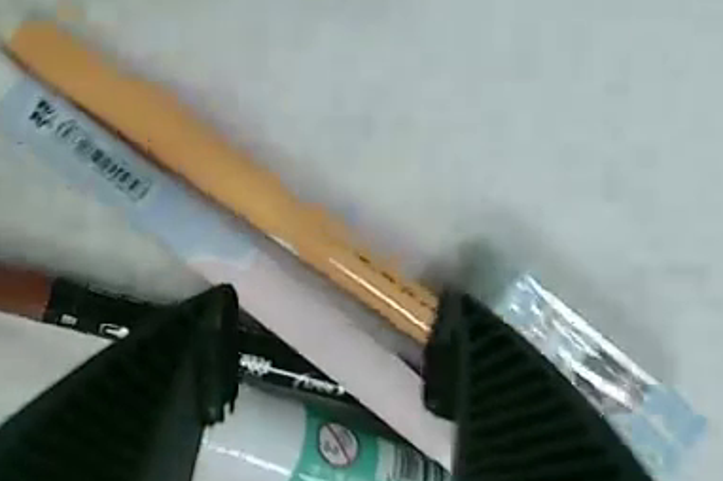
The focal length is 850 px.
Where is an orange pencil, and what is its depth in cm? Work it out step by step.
Position in the image: (214, 175)
Edge pixels: (207, 194), (238, 149)
Size in the image = √((238 − 207)² + (194 − 149)²) = 55 px
True size ≈ 1.2 cm
Distance = focal length × true size ÷ size in the image = 850 × 1.2 ÷ 55 = 18.5 cm
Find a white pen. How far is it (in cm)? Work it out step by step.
Position in the image: (89, 154)
Edge pixels: (192, 265), (230, 215)
Size in the image = √((230 − 192)² + (265 − 215)²) = 63 px
True size ≈ 1.4 cm
Distance = focal length × true size ÷ size in the image = 850 × 1.4 ÷ 63 = 18.9 cm
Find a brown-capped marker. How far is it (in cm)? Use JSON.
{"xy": [14, 288], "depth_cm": 18.0}
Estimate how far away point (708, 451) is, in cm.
21.7
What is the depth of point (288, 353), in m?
0.190
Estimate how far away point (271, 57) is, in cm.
18.7
